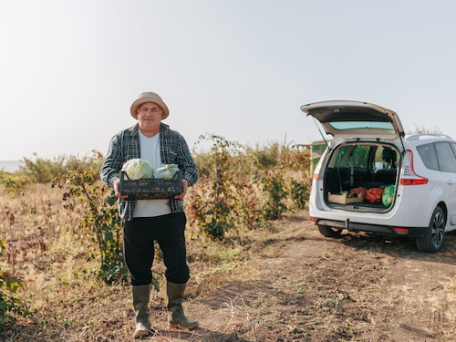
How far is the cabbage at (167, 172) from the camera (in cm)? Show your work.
Edges: (154, 171), (178, 171)
Physical span ≈ 18.8 cm
Span in the image = 178 − 154 = 24 px
Focal length ≈ 450 px
Distance = focal length × physical span ÷ span in the image = 450 × 18.8 ÷ 24 = 352.5 cm
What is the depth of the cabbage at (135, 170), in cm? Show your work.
Edges: (121, 169), (154, 169)
Physical span ≈ 25.0 cm
Span in the image = 154 − 121 = 33 px
Distance = focal length × physical span ÷ span in the image = 450 × 25.0 ÷ 33 = 340.9 cm
